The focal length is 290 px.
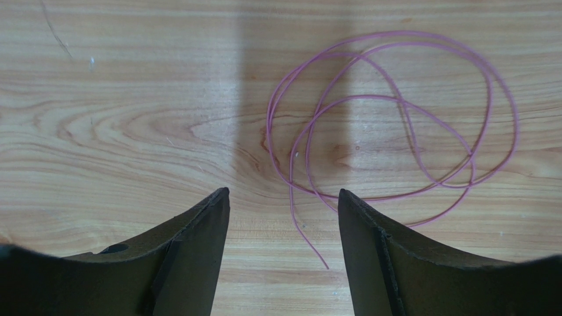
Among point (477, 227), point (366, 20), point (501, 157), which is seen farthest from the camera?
point (477, 227)

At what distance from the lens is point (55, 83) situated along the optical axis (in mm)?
148

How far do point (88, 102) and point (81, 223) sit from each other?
87mm

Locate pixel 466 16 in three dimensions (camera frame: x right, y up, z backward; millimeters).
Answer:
(81, 65, -126)

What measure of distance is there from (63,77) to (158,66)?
52 millimetres

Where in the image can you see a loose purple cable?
(291,181)

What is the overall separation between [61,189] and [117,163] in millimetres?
46

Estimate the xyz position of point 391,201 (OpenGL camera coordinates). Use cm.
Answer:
(6.4, -2.4, -17.0)

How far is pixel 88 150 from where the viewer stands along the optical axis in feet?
0.54

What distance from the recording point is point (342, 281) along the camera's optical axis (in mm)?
200

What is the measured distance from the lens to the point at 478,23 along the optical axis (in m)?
0.13

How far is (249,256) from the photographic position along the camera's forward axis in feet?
0.64

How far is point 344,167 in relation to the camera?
0.16 m

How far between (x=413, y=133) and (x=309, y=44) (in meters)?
0.07

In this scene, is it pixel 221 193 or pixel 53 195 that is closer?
pixel 221 193

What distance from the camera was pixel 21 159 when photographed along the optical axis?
169 mm

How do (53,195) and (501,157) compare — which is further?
(53,195)

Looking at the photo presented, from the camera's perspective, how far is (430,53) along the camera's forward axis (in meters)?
0.13
